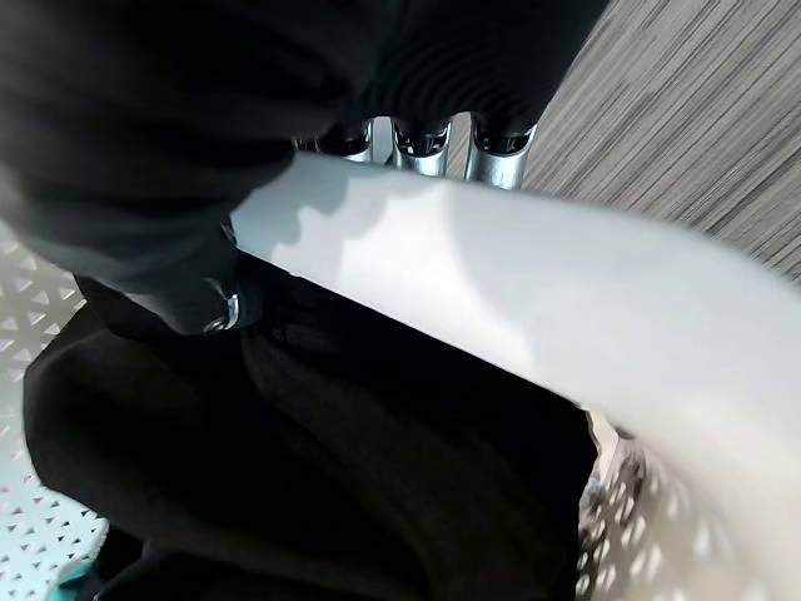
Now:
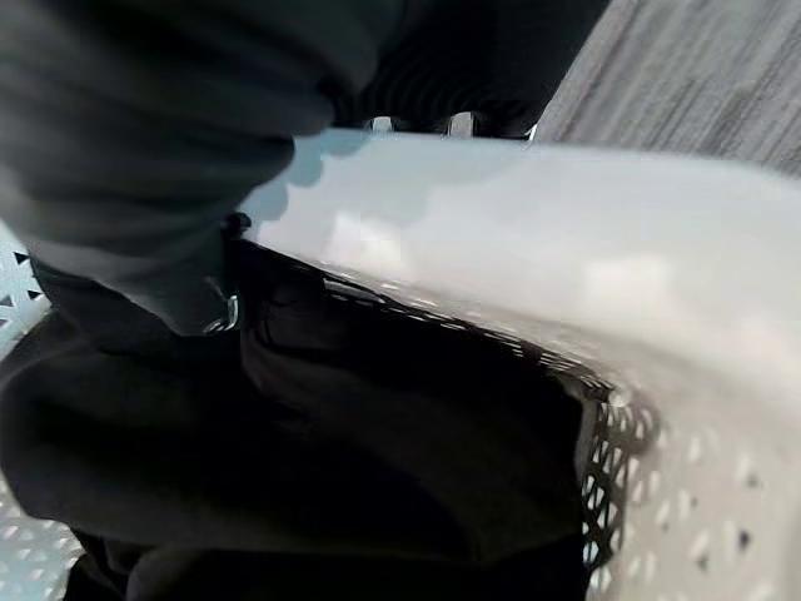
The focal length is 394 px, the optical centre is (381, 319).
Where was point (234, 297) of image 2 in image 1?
on the gripper
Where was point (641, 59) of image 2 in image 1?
[593, 37]
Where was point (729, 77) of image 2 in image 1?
[648, 58]
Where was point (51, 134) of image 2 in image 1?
on the gripper
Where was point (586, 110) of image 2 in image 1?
hidden
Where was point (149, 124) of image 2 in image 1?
on the gripper
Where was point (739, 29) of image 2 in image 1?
[664, 23]
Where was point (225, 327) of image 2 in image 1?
on the gripper
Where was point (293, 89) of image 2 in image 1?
on the gripper
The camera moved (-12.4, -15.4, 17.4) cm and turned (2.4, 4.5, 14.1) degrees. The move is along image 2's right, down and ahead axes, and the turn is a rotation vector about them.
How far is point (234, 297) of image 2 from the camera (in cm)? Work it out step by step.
Match in image 1: it moves with the camera, so can't triangulate
Depth: about 9.5 cm
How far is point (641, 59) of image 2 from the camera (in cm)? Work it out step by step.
Match in image 1: (593, 37)
Lens distortion: small
Without the rotation = (593, 37) rotated by (-2.4, -4.5, -14.1) degrees = (482, 33)
Disparity in x = 482 - 641 = -159 px
Pixels from centre = 482 - 381 = 101 px
Depth = (focal length * move right - pixels from centre * move ahead) / disparity = (394 * (-12.4) - 101 * 17.4) / (-159) = (-4885.6 - 1757.4) / (-159) = -6643 / (-159) = 41.8 cm
